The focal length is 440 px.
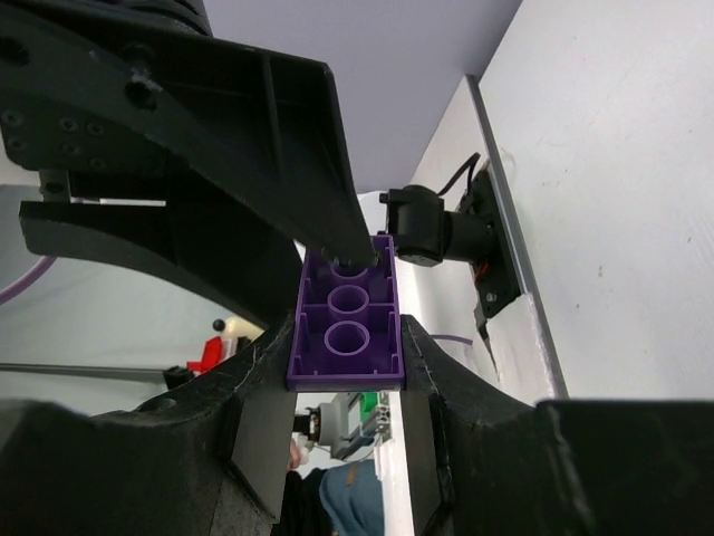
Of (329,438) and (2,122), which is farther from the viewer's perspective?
(329,438)

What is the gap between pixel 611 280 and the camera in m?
0.370

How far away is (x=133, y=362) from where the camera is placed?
2.541 m

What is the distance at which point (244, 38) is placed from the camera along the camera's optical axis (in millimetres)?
638

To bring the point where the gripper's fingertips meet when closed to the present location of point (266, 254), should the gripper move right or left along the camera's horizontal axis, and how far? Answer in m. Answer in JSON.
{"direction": "left", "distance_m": 0.035}

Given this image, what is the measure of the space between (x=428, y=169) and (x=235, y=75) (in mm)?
695

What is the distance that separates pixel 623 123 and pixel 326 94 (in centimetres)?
33.2

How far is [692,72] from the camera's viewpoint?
31.8 centimetres

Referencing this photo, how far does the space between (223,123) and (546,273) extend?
40.3 centimetres

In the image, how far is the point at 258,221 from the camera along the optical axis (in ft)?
0.617

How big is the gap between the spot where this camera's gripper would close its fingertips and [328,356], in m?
0.029

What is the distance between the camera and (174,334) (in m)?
2.646

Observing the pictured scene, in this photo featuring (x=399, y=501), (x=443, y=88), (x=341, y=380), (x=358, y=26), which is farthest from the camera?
(x=399, y=501)

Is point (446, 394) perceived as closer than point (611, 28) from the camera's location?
Yes

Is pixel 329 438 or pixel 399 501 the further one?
pixel 329 438

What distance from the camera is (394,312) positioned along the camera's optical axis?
0.423 ft

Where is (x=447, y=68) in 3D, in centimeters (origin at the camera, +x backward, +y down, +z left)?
(-69.0, -31.1, -13.0)

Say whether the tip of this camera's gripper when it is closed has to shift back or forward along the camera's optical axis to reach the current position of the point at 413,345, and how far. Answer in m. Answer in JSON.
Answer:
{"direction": "back", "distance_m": 0.041}

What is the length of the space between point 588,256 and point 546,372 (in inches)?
4.78

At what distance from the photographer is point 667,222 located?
0.323 m

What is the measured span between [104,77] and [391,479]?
866 millimetres

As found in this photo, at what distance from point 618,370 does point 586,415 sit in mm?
377

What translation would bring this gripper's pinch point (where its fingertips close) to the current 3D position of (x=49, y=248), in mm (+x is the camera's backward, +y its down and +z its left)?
(-13, -25, 113)

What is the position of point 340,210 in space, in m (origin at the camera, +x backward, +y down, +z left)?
(-0.131, -0.016, 0.007)

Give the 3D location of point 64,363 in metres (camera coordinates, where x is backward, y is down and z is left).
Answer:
(-2.511, 0.566, 1.748)

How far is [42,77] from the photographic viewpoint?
0.385 feet

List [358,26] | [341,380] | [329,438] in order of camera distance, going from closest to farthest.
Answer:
[341,380] → [358,26] → [329,438]
